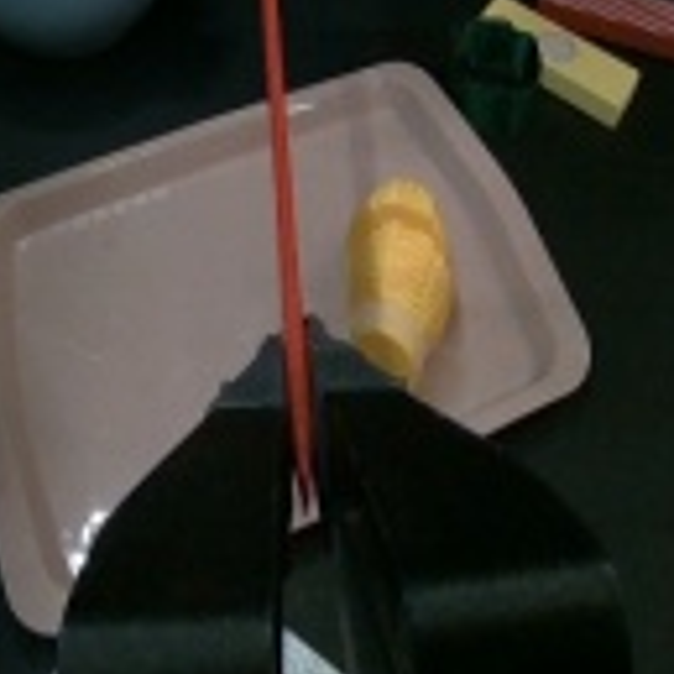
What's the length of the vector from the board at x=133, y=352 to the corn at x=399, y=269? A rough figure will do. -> They're about 95 mm apart.
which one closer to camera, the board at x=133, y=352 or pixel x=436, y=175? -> The board at x=133, y=352 is closer to the camera.
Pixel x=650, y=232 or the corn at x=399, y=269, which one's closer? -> It looks like the corn at x=399, y=269 is nearer.
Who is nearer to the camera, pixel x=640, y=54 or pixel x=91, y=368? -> That's pixel x=91, y=368.
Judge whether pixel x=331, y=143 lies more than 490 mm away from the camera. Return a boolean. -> False
